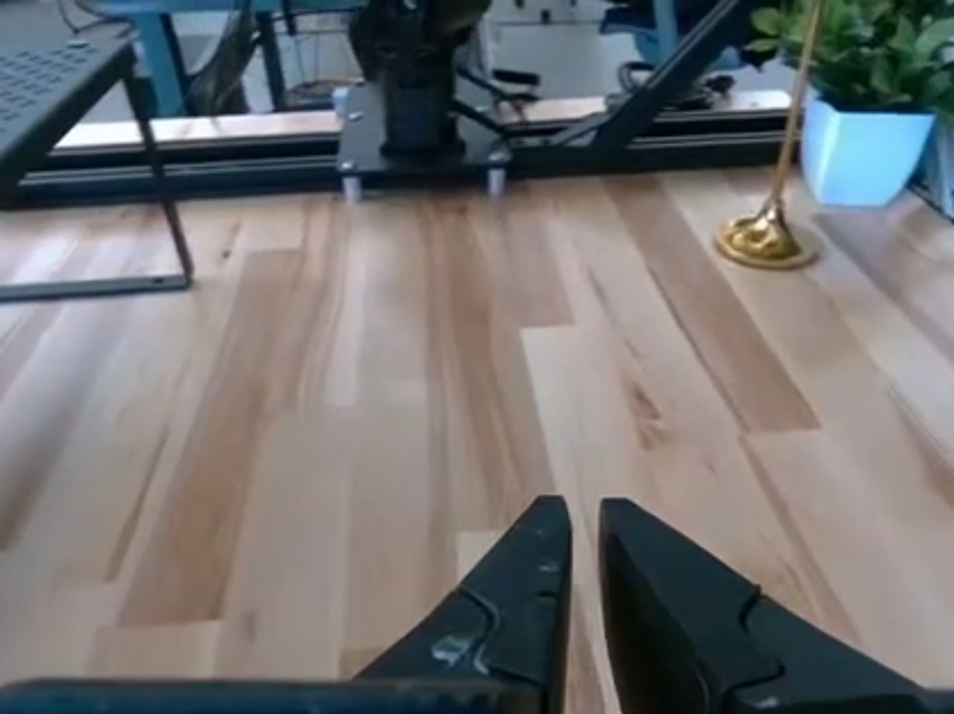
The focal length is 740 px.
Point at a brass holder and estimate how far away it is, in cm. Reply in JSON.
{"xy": [758, 240], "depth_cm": 47.2}
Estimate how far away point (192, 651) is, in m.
0.260
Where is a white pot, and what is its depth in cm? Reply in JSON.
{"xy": [861, 144], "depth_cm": 48.6}
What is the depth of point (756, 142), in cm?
57.6
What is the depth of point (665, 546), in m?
0.087
